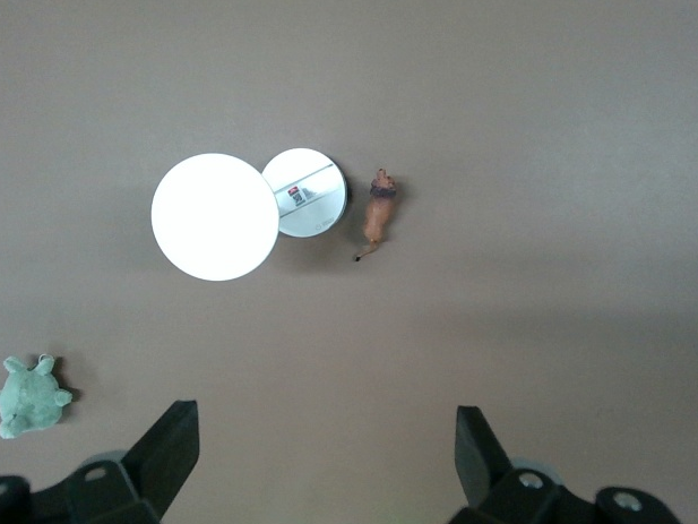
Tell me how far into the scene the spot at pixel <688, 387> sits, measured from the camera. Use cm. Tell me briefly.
About 61.2 cm.
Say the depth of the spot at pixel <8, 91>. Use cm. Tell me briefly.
Its depth is about 63.3 cm.
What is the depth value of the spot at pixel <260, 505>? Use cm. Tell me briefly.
Approximately 69.3 cm.
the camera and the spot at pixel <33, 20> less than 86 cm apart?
Yes
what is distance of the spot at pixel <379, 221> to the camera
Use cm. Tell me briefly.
About 56.6 cm.
